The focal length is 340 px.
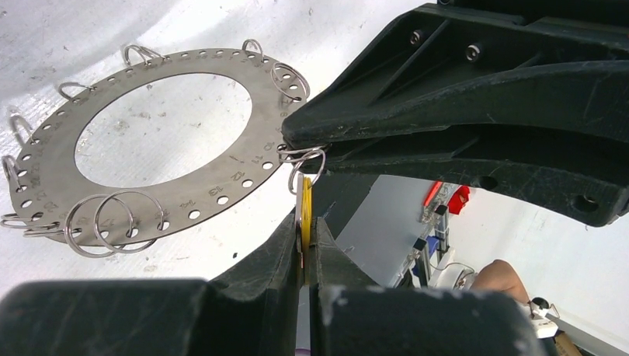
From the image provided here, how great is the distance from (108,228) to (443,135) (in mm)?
144

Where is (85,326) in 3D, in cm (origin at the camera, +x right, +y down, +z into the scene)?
(-2.1, 1.4, 3.1)

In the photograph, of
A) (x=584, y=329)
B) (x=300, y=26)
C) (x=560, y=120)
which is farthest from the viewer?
(x=584, y=329)

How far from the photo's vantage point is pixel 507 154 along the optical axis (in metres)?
0.120

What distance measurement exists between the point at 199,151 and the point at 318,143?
0.179 meters

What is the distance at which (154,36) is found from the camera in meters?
0.227

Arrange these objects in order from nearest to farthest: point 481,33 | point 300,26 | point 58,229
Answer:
point 481,33
point 58,229
point 300,26

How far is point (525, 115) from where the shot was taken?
0.336ft

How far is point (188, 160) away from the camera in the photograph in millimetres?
281

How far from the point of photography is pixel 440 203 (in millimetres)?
911

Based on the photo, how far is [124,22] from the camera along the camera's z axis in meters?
0.211

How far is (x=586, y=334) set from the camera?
6.460ft

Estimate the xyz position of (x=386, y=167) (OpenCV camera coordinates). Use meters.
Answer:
(0.029, -0.004, 0.137)

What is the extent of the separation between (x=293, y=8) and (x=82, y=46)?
178 mm

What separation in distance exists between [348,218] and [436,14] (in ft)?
1.379

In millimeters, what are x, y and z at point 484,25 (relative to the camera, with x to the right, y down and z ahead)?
(61, -54, 118)

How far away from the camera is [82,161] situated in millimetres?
220

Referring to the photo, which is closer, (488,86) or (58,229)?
(488,86)

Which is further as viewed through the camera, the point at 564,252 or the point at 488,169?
the point at 564,252

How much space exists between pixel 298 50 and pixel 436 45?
0.223 metres

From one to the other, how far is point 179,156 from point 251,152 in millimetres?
150

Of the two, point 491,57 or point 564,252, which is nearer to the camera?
point 491,57

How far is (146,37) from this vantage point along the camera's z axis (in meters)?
0.223
